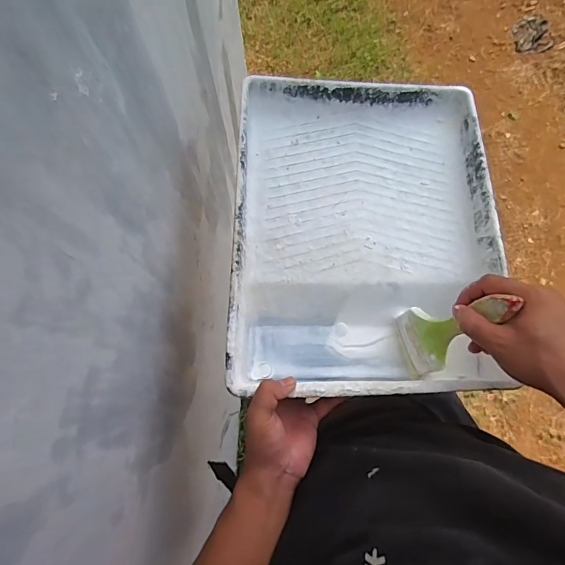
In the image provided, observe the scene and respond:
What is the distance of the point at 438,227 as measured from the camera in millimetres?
464

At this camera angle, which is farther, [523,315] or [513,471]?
[523,315]

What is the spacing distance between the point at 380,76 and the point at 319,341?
1.269 meters

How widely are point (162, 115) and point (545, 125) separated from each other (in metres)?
1.734

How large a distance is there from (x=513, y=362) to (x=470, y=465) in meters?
0.089

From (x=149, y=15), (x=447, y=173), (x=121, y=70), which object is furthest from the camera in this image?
(x=447, y=173)

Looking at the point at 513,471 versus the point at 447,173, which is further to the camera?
the point at 447,173

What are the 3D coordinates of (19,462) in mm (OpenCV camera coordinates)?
(-135, 93, 219)

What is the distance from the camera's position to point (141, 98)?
1.151 feet

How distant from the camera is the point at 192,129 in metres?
0.515

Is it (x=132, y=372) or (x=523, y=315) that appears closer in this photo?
(x=523, y=315)

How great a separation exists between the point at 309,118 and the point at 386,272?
0.210 metres

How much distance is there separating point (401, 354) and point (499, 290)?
15.4 centimetres

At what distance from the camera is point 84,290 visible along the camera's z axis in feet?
0.902

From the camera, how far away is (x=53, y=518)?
0.256 metres

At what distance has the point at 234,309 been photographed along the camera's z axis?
1.307 feet

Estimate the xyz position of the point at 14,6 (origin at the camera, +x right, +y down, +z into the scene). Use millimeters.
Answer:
(-128, -132, 193)

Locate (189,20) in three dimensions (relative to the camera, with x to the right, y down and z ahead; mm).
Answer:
(-111, -315, 478)

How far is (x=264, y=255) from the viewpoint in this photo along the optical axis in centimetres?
45.1

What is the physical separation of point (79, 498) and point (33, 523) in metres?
0.056

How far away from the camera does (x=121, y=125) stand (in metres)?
0.318

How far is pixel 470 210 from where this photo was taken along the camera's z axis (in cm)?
46.1

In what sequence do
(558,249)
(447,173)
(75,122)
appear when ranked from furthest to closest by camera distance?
1. (558,249)
2. (447,173)
3. (75,122)
